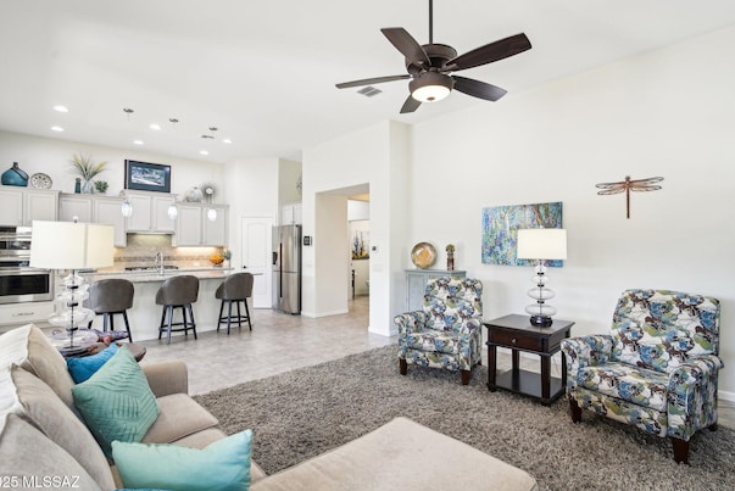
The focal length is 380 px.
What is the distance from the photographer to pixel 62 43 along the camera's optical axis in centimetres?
354

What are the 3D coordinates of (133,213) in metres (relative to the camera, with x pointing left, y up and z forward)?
(4.48, 0.61, 7.25)

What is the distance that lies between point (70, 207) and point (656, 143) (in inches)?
331

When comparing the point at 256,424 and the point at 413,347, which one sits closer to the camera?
the point at 256,424

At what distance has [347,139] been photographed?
6305 mm

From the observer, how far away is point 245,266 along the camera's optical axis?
319 inches

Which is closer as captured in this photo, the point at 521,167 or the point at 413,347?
the point at 413,347

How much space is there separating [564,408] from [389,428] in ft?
6.54

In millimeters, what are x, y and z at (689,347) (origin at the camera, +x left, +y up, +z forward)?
(-2318, -738, 2775)

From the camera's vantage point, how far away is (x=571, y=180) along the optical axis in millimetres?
4245

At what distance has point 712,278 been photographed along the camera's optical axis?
3393mm

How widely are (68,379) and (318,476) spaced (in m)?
1.17

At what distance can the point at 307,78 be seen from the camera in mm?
4293

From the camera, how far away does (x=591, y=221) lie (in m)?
4.09

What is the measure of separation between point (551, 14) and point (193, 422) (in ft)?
12.7

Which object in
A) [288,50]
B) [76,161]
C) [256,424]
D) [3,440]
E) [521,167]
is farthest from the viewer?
[76,161]

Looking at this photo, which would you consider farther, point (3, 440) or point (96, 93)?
point (96, 93)

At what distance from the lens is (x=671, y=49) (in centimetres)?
363

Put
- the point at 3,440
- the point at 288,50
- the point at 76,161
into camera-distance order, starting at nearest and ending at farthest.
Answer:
the point at 3,440 → the point at 288,50 → the point at 76,161

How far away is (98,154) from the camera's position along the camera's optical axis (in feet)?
23.4

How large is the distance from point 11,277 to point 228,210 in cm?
376

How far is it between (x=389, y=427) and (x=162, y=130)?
6171 millimetres

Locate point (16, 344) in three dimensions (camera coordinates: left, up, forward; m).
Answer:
(1.49, -0.42, 1.60)
